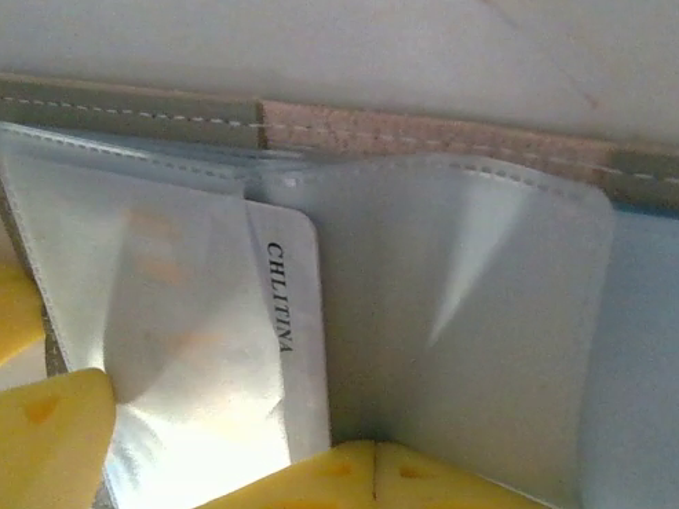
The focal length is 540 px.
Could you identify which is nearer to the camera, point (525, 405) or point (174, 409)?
point (525, 405)

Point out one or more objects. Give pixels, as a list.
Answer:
- clear sleeve (482,289)

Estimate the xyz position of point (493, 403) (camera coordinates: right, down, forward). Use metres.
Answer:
(0.023, 0.022, 0.078)

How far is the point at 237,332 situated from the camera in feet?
0.284

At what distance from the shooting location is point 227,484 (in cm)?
10.5

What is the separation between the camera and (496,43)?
62mm

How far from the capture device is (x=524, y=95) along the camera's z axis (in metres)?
0.063

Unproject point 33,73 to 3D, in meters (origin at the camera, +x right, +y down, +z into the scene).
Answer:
(-0.050, -0.029, 0.091)

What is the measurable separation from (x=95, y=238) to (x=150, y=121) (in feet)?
0.071

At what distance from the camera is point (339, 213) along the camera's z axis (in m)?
0.073

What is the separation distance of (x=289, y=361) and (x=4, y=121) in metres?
0.064

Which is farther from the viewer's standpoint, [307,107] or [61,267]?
[61,267]

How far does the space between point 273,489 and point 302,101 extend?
5.3 centimetres

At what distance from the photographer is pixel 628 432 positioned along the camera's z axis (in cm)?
7.3

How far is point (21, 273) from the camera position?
0.113 meters

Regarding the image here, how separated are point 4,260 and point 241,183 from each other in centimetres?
7.0

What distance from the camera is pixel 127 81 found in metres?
0.084
